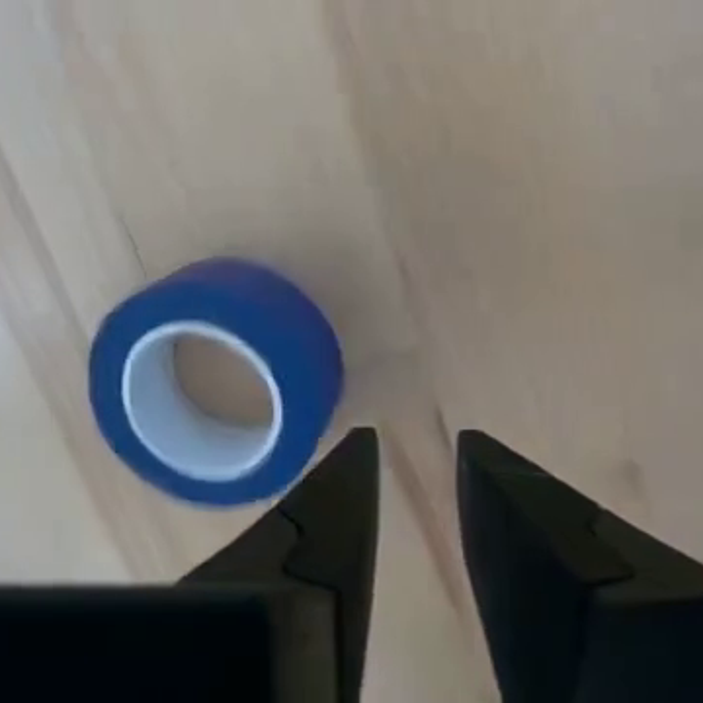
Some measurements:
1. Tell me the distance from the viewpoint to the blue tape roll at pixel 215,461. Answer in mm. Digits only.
166
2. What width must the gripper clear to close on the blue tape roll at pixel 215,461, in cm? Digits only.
6
